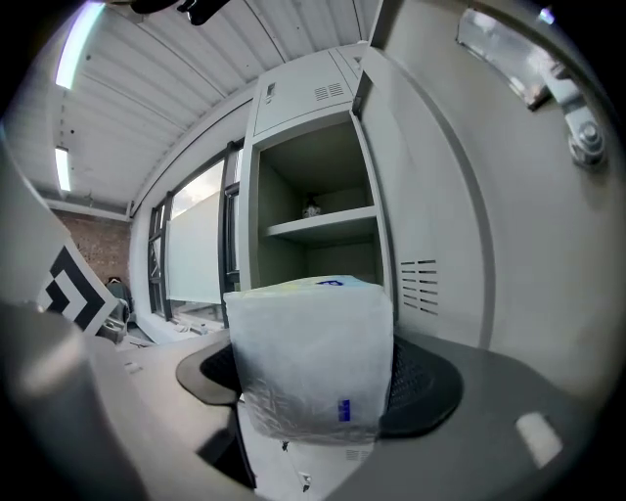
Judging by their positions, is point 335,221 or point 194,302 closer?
point 335,221

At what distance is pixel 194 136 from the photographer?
1.15 metres

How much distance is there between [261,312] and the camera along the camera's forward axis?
0.07 meters

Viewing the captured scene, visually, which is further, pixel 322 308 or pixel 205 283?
pixel 205 283

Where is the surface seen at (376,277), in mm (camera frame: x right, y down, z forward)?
(245, 100, 549)

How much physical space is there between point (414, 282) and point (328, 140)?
36.5 cm

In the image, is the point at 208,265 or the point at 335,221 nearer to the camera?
the point at 335,221

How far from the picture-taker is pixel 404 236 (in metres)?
0.17

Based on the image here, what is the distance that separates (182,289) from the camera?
1.54 meters

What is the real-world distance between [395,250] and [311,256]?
47.0cm

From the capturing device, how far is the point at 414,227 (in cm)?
14.6

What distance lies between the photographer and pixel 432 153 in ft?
0.31

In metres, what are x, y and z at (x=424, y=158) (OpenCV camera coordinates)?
(0.104, -0.088, 0.105)

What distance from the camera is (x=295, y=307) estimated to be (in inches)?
2.52

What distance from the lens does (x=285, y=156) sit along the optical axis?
0.36 m

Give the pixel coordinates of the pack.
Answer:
(313, 363)

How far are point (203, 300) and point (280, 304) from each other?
1.80 meters

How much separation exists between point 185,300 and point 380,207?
7.550ft
